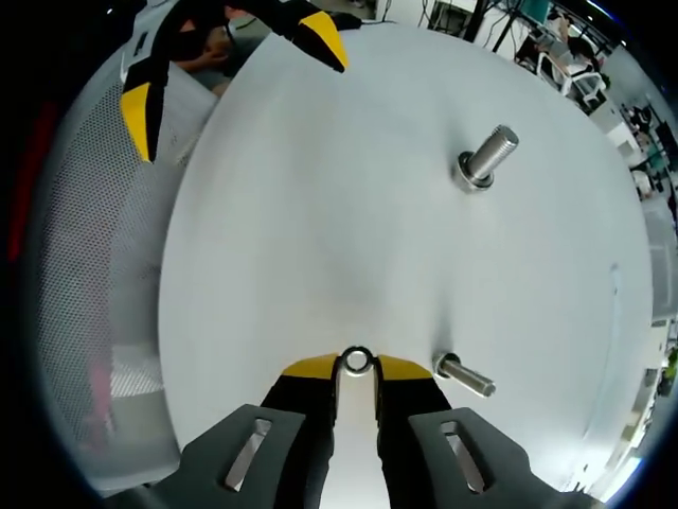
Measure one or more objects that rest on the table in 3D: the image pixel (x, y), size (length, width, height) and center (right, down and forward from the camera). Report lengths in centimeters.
- silver metal bolt: [445, 365], [1.7, 1.3, 6.1], [7.1, 7.1, 10.6] cm
- silver metal bolt: [473, 172], [3.3, 2.9, 6.6], [10.4, -6.6, 13.1] cm

